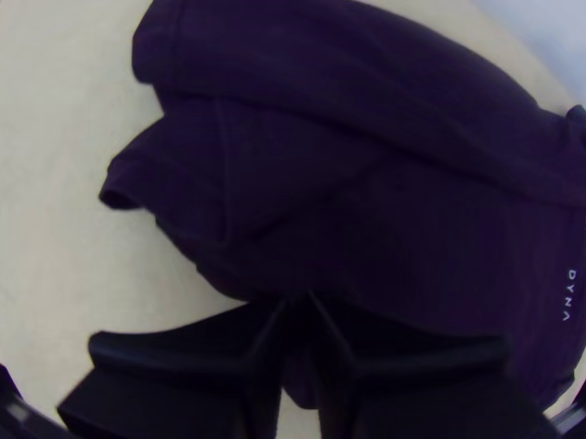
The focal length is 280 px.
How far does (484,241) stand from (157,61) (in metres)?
0.247

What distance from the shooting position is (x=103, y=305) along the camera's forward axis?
0.389 feet

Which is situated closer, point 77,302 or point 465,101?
point 77,302

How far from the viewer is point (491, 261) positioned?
18.1 centimetres

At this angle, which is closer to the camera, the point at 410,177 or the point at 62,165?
the point at 62,165

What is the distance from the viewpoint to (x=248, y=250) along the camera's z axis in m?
0.128

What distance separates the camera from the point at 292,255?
135mm

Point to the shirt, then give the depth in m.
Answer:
[414,219], 0.161 m

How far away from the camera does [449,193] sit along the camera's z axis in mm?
169

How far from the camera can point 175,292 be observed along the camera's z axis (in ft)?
0.422

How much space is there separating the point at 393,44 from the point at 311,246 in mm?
155

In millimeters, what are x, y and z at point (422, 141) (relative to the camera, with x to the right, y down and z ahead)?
(79, -49, 156)

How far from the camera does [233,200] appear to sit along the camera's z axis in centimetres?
12.2

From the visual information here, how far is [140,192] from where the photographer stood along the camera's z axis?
0.107m

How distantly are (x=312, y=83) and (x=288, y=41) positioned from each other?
0.034m

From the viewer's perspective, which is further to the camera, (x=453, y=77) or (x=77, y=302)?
(x=453, y=77)

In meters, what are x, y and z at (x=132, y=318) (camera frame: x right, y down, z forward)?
(-0.083, 0.051, 0.122)

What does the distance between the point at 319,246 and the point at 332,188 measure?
31mm
